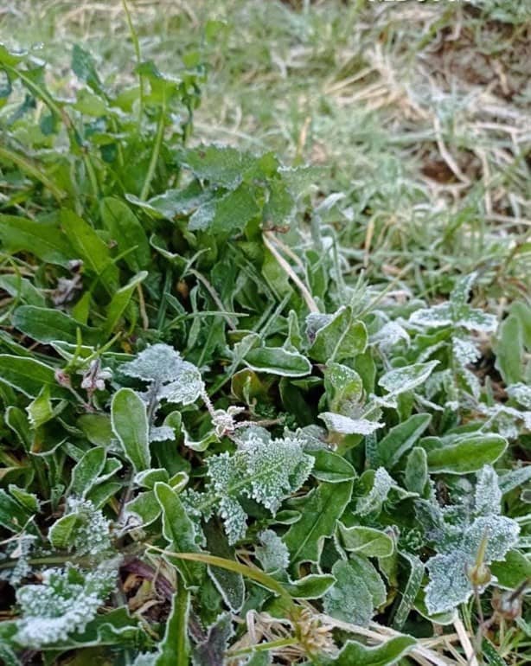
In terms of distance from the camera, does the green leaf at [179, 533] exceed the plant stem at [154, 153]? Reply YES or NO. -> NO
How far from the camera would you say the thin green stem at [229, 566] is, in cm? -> 46.6
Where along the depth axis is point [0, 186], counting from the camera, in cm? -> 63.5
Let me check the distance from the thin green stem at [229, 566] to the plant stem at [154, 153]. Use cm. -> 24.5
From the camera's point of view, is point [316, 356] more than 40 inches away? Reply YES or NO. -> NO
